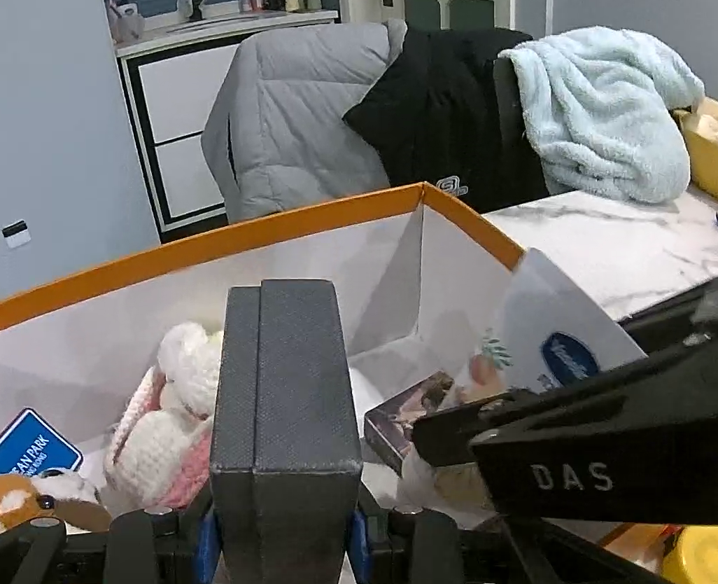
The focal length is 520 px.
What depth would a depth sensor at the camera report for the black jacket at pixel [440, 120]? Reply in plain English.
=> The range from the camera to the black jacket at pixel [440, 120] is 73.8 centimetres.
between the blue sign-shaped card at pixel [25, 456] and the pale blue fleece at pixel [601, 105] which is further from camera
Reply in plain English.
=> From the camera's viewpoint, the farther of the blue sign-shaped card at pixel [25, 456] and the pale blue fleece at pixel [601, 105] is the pale blue fleece.
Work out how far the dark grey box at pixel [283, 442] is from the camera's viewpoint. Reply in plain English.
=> From where the picture was taken, the dark grey box at pixel [283, 442] is about 10.4 centimetres away.
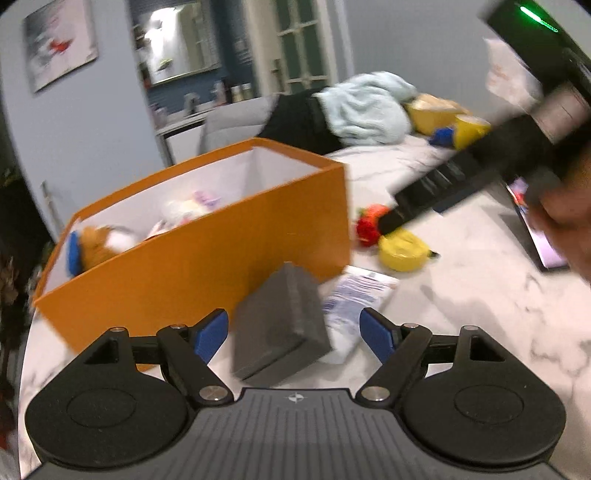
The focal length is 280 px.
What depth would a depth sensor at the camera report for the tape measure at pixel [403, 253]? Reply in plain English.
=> The range from the camera to the tape measure at pixel [403, 253] is 27.3 centimetres.
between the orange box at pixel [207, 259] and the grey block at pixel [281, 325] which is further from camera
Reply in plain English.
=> From the camera's viewpoint, the farther of the orange box at pixel [207, 259] and the grey block at pixel [281, 325] is the orange box.
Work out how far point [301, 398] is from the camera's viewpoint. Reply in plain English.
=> From where the picture was taken, point [301, 398] is about 5.9 centimetres away.
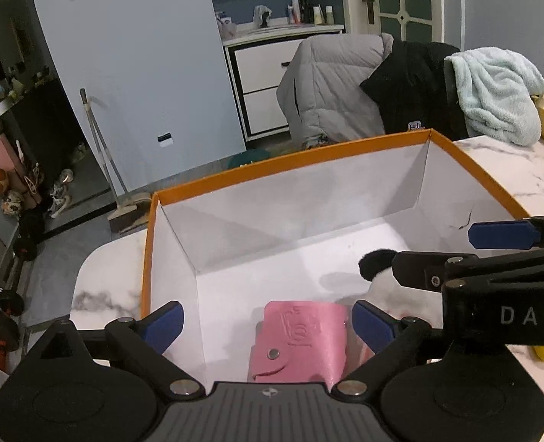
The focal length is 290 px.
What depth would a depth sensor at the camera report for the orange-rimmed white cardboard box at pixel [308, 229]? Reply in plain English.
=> The range from the camera to the orange-rimmed white cardboard box at pixel [308, 229] is 31.9 centimetres.
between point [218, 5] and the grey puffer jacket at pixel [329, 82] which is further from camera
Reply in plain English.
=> From the camera's viewpoint, the farther of point [218, 5] and the grey puffer jacket at pixel [329, 82] is point [218, 5].
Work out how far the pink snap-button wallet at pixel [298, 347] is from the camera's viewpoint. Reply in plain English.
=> From where the picture was taken, the pink snap-button wallet at pixel [298, 347] is about 21.8 centimetres away.
